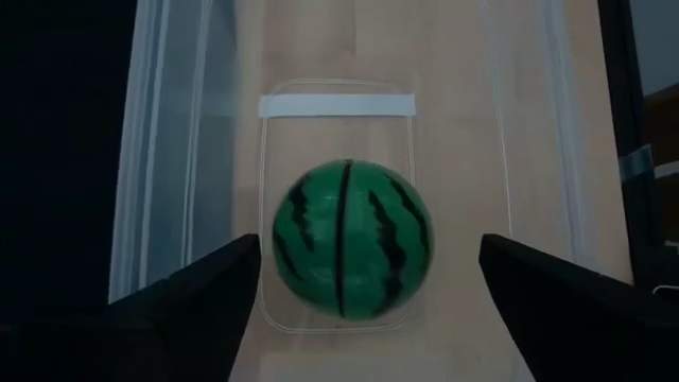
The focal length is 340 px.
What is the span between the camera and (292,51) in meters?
0.20

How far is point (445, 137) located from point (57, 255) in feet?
0.70

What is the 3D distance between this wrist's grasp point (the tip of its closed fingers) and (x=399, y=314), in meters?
0.08

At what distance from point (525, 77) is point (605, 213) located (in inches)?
3.72

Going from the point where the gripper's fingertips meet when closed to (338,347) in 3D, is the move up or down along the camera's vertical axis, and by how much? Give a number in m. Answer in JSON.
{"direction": "down", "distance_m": 0.059}

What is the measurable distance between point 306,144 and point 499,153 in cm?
11.4

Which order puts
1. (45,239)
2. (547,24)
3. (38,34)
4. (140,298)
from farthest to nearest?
(547,24) → (38,34) → (45,239) → (140,298)

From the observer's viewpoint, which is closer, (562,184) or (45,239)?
(45,239)

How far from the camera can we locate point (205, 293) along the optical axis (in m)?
0.07

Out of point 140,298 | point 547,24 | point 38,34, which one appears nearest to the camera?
point 140,298

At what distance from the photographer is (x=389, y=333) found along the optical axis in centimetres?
17.7

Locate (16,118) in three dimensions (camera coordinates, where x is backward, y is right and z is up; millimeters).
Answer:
(-177, -170, 39)

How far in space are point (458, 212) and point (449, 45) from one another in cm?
10.6

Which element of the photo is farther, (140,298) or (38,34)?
(38,34)

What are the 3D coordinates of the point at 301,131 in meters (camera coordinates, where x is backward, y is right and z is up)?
(-0.193, -0.023, 0.035)

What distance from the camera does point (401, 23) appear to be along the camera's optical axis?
0.21m

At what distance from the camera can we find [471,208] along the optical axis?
0.19m

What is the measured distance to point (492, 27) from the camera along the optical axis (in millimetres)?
220

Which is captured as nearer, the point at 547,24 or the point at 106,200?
the point at 106,200

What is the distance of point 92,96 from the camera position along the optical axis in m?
0.18

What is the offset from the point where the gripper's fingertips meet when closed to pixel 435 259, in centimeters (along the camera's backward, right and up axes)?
(-7.7, 4.1, -1.7)

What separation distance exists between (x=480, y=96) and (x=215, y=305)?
0.19 meters

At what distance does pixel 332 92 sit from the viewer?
0.657ft

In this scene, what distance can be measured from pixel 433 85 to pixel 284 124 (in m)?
0.09

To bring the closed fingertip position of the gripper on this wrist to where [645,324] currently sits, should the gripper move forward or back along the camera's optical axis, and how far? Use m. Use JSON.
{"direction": "back", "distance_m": 0.053}

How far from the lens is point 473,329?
0.18 meters

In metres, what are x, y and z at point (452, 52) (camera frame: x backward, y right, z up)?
(-0.213, 0.069, 0.088)
